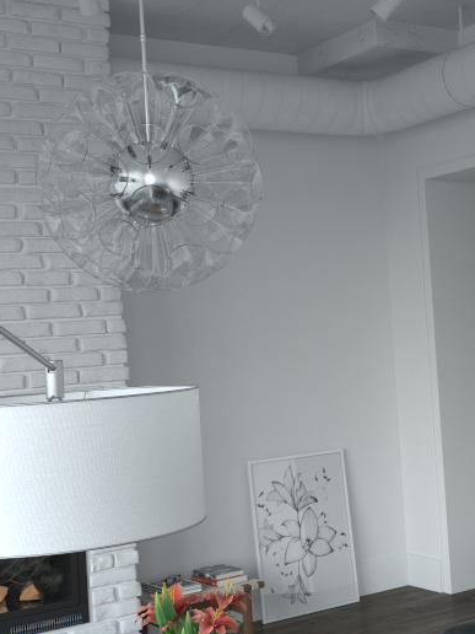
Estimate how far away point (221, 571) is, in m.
5.56
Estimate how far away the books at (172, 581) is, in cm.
539.7
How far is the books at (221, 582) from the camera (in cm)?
556.9
